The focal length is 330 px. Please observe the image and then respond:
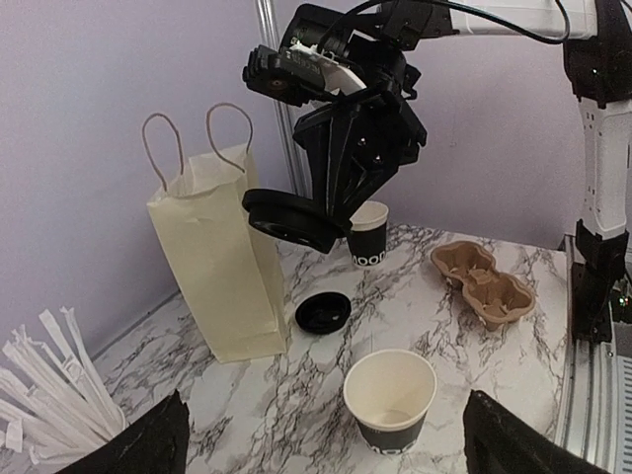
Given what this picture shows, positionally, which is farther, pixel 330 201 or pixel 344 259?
pixel 344 259

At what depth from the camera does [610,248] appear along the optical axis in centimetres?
34.5

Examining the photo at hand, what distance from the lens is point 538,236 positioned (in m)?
0.657

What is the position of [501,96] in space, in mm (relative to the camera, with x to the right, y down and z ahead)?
(364, -300, 566)

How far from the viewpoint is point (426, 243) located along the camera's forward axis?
0.677 metres

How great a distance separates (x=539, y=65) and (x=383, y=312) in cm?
55.9

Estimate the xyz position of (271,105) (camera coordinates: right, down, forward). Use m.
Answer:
(-0.139, -0.377, 0.849)

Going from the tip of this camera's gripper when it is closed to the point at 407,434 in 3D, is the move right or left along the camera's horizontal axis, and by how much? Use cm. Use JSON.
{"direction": "right", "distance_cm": 8.0}

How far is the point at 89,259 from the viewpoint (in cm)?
52.2

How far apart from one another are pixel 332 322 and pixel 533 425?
324 mm

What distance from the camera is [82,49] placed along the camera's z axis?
0.426 metres

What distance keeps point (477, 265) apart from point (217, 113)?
644 millimetres

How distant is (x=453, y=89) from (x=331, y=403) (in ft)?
2.081

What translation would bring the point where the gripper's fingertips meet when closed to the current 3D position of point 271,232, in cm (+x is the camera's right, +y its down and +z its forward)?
(-4.0, -6.2, 15.8)

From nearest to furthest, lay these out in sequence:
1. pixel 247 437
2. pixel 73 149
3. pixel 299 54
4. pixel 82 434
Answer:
pixel 299 54
pixel 82 434
pixel 247 437
pixel 73 149

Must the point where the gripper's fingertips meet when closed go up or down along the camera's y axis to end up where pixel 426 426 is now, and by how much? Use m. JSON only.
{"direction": "down", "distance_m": 0.162}

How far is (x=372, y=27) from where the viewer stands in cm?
25.7

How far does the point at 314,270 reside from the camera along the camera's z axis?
66.1 centimetres

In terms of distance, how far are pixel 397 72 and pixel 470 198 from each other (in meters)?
0.524

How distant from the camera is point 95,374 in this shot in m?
0.284

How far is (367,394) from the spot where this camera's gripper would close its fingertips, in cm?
25.7

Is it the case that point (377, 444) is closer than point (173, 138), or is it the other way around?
point (377, 444)

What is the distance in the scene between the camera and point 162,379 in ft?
1.510

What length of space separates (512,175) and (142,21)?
0.841 meters

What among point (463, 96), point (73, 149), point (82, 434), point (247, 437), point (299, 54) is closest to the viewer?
point (299, 54)

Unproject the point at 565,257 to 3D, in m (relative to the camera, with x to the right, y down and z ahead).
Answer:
(0.485, 0.027, 0.544)

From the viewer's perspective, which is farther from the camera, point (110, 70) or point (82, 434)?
point (110, 70)
